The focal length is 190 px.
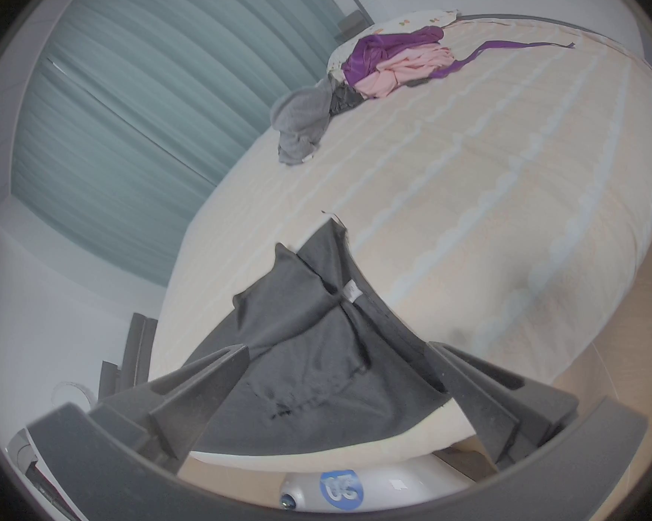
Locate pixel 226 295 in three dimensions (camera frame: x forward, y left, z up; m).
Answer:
(0.371, 0.205, -0.074)

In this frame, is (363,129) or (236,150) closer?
(363,129)

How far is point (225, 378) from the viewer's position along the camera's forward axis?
0.07 meters

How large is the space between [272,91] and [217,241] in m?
1.29

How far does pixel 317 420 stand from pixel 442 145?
328 mm

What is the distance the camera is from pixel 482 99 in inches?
6.78

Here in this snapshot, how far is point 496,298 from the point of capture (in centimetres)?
11.1

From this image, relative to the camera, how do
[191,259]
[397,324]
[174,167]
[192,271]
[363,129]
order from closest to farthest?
1. [397,324]
2. [363,129]
3. [192,271]
4. [191,259]
5. [174,167]

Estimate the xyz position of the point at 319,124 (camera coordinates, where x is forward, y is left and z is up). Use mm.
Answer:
(421, 18, 340)

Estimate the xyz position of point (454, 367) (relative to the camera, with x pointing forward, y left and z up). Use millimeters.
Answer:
(62, -51, -43)

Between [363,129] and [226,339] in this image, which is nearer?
[226,339]

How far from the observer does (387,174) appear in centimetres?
23.2

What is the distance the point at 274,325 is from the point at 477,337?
0.21m

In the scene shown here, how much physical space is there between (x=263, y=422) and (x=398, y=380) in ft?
0.54

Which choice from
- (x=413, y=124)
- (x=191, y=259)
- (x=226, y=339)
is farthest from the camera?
(x=191, y=259)

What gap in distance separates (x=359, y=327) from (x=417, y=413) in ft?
0.27

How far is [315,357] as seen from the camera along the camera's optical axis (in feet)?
0.57

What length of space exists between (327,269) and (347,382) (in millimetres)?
115

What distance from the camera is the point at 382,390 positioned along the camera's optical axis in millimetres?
127

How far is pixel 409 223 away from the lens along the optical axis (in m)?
0.18

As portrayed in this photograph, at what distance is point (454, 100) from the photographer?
0.20m

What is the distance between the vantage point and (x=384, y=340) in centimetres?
14.6
